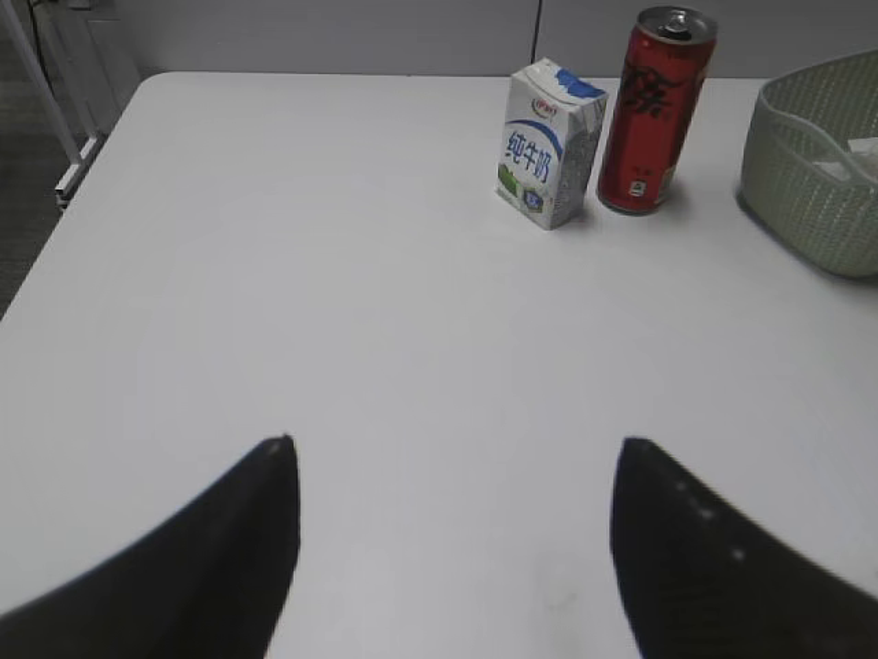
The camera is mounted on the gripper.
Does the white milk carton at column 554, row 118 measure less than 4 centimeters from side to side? no
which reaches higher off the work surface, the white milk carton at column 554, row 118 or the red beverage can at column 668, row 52 the red beverage can
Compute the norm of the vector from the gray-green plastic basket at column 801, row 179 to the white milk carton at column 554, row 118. 17.5 centimeters
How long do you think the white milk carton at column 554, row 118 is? 10.8 centimeters
